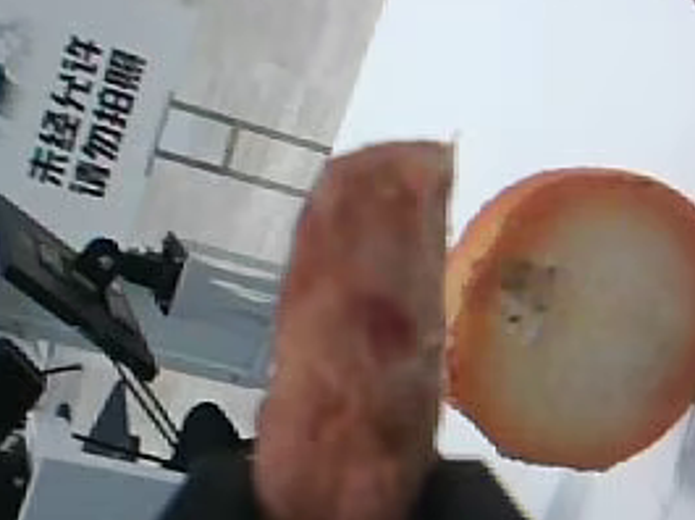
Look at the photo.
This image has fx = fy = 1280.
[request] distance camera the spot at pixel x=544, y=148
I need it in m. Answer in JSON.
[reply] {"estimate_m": 0.560}
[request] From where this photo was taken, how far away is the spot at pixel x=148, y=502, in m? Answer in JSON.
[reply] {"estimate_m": 1.007}
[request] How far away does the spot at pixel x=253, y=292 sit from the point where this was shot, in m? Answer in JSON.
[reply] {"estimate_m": 1.341}
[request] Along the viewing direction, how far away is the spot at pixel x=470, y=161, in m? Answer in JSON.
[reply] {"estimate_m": 0.623}
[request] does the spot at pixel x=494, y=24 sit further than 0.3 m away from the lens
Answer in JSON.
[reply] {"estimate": true}
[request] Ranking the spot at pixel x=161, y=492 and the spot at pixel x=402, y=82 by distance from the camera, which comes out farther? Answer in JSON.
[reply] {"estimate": "spot at pixel x=161, y=492"}
